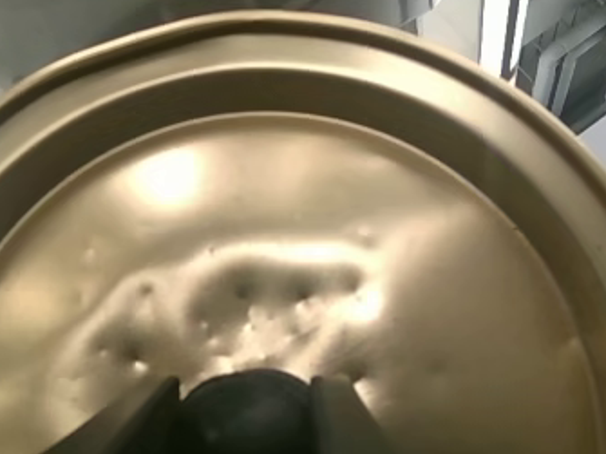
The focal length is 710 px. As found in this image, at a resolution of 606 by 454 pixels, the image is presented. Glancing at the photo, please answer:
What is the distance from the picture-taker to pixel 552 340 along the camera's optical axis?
0.449 ft

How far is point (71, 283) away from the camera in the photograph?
0.144 m

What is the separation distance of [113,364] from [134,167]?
0.133ft

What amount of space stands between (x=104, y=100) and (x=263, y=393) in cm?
6.7

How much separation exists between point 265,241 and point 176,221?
0.019 meters

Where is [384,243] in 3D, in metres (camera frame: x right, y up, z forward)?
(0.016, -0.003, 0.143)

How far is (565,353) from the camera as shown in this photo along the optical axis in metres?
0.136

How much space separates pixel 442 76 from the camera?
0.461 ft

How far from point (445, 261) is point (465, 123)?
2.8 centimetres

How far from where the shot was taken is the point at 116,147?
0.150m

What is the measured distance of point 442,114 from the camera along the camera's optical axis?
0.139 metres

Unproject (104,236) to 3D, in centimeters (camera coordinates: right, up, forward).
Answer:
(-4.1, -0.2, 14.6)

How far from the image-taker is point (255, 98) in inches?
5.83

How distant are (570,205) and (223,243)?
6.8cm

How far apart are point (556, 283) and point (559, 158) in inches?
0.97

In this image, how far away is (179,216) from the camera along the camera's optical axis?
145 millimetres

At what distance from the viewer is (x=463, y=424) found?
5.28 inches

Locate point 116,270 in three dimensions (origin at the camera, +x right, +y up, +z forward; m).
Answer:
(-0.038, -0.009, 0.144)
